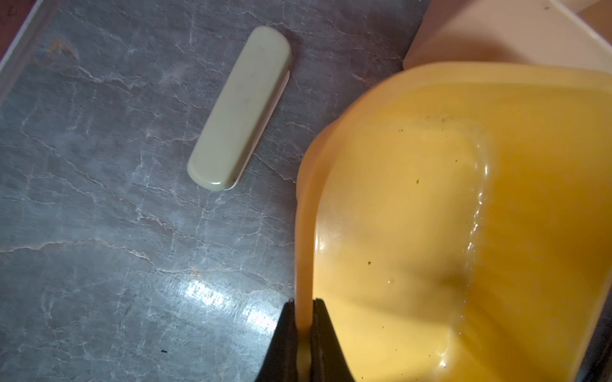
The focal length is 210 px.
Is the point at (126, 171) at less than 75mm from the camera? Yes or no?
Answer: no
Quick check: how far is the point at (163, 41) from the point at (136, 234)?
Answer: 140mm
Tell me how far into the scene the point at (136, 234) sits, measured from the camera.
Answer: 162mm
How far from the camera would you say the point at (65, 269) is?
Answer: 156mm
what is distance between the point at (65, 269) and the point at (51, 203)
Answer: 46mm
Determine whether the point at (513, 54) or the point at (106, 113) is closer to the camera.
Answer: the point at (513, 54)
